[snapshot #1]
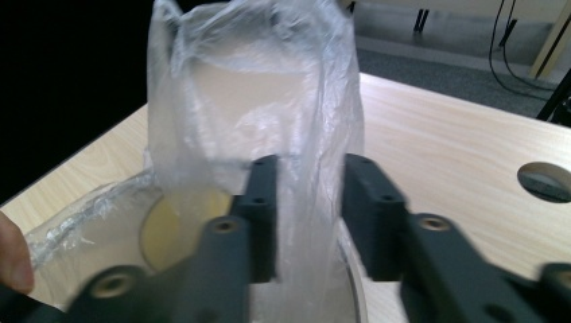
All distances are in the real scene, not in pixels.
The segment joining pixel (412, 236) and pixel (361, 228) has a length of 0.8 inches.
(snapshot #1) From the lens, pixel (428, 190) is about 12.0 inches away.
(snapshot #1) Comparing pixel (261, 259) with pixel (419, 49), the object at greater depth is pixel (419, 49).
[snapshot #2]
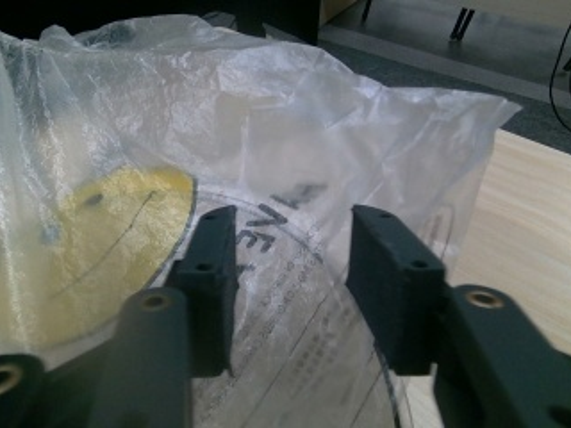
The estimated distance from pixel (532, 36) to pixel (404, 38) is 19.2 inches.
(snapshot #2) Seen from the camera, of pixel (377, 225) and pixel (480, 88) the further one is pixel (480, 88).
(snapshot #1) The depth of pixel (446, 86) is 51.7 inches.
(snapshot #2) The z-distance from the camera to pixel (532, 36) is 63.0 inches.
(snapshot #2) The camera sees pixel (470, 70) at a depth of 59.3 inches.
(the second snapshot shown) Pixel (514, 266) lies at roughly 11.6 inches from the camera.
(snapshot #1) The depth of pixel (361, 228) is 3.3 inches.
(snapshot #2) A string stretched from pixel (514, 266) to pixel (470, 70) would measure 56.9 inches.
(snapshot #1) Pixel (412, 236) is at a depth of 2.5 inches.
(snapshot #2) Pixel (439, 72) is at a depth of 59.5 inches.
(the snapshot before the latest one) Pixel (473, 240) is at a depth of 10.4 inches.
